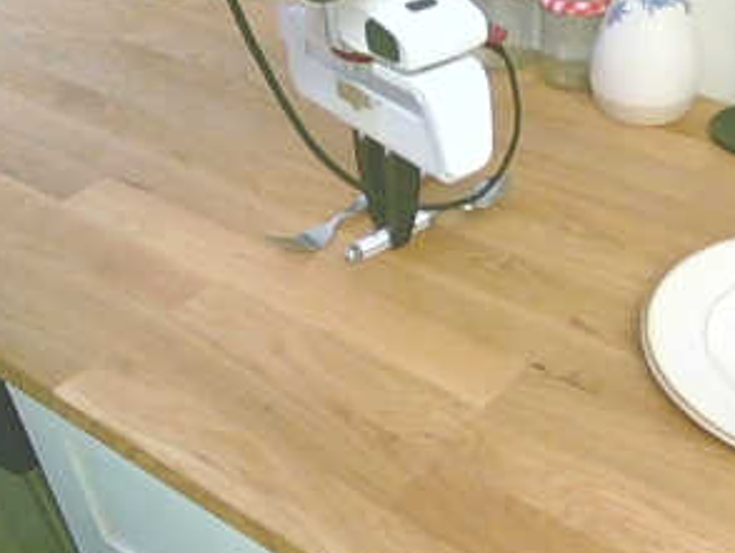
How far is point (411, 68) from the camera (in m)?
0.592
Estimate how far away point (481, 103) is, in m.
0.625
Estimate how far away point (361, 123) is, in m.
0.695
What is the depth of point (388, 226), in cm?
74.7
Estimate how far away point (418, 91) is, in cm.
60.6
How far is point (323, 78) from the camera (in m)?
0.709
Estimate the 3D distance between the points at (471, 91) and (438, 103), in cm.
2.6
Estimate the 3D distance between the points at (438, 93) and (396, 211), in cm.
14.5
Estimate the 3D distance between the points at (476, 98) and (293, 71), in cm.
19.0
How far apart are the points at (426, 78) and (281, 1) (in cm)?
10.4
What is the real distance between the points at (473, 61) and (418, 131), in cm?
5.8
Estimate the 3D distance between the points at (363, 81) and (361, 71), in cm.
0.7
